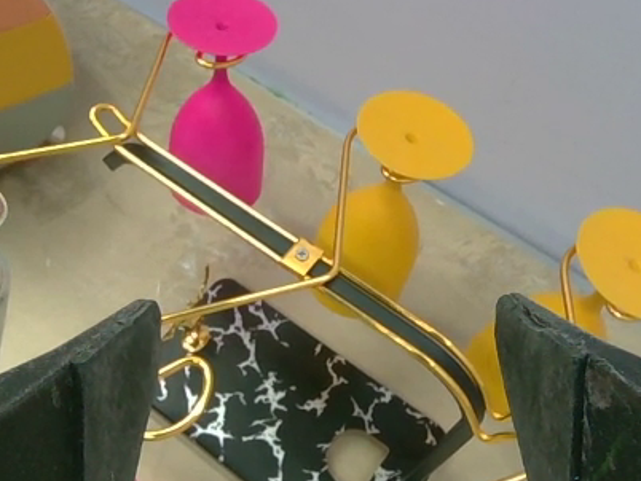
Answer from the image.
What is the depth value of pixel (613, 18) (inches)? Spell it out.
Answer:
Twenty inches
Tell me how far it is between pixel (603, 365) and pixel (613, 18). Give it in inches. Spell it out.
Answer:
Nineteen inches
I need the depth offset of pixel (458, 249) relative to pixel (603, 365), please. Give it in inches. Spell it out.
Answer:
Twenty-three inches
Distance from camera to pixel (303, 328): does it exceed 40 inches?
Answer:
No
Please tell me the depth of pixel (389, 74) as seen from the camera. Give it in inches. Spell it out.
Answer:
Twenty-six inches
